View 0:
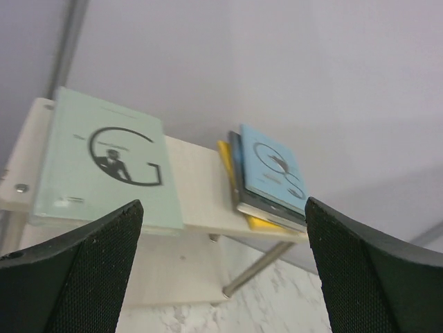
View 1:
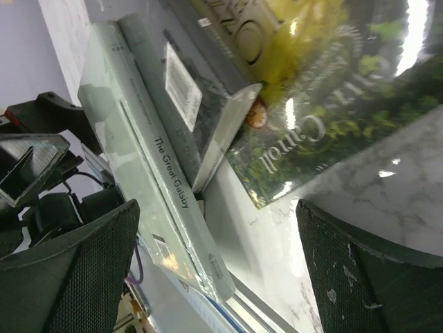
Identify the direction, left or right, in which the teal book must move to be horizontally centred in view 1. right
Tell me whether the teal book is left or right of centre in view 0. left
